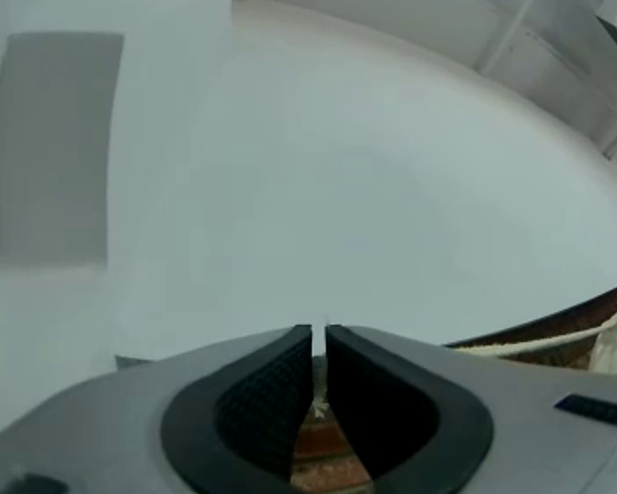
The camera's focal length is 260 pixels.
What is the depth separation between the spot at (312, 266) and the spot at (527, 224), the farther of the two?
Answer:
Around 21.1cm, I think.
Is the spot at (476, 89) more in the foreground than the spot at (305, 23)?
Answer:
no
The spot at (424, 292) is how far from the camera?
Answer:
Approximately 39.1cm.
Estimate how far from the lens the spot at (269, 20) is.
Answer:
It's roughly 87.8cm from the lens.
Along the viewing direction, how far away is the spot at (424, 21)?
Answer:
The spot at (424, 21) sits about 121.7cm away.
